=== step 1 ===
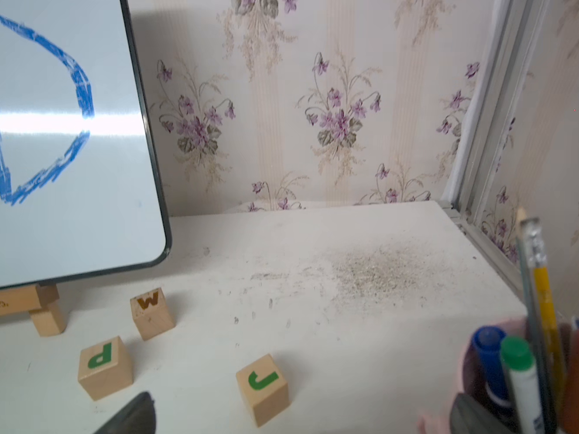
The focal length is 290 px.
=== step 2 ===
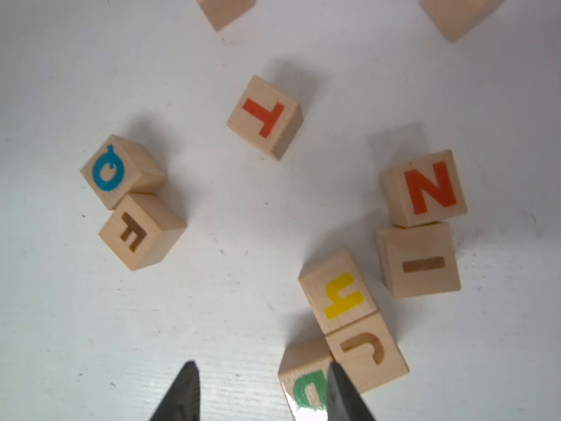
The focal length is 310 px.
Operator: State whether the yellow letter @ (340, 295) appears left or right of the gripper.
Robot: Right.
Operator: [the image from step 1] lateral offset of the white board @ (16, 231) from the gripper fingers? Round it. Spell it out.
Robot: Twenty-six centimetres left.
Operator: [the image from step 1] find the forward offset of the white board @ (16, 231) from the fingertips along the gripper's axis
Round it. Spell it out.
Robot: Eighteen centimetres.
